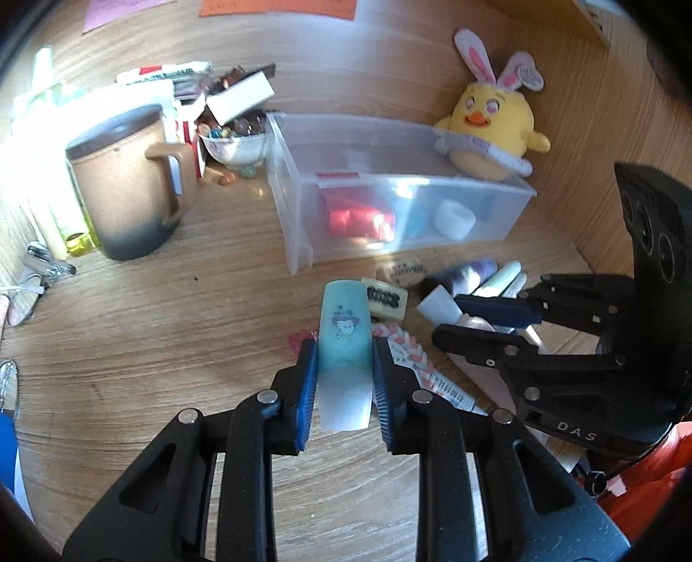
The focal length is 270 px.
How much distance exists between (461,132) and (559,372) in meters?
0.384

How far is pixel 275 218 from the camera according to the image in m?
0.233

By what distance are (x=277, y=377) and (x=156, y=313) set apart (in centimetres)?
11.8

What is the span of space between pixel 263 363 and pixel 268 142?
0.204 meters

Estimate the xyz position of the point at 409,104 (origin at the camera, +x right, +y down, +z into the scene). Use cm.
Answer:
(10.7, -29.6, 37.0)

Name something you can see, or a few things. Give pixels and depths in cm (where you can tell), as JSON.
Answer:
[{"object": "pink paper", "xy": [116, 8]}, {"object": "wood-grain desk", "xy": [129, 337], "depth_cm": 13.1}]

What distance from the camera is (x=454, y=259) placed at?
232mm

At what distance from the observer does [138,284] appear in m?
0.160

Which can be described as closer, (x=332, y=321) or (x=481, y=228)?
(x=332, y=321)

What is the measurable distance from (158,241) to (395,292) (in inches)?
7.59

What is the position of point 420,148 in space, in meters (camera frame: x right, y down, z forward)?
(0.099, -0.174, 0.314)

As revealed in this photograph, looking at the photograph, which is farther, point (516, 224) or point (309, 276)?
point (516, 224)

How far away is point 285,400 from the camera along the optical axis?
0.078 m

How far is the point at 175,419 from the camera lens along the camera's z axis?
0.061 metres

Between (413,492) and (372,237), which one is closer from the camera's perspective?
(413,492)

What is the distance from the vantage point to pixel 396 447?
0.215 feet

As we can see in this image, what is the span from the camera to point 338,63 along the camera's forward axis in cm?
28.3

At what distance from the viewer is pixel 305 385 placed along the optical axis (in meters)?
0.088
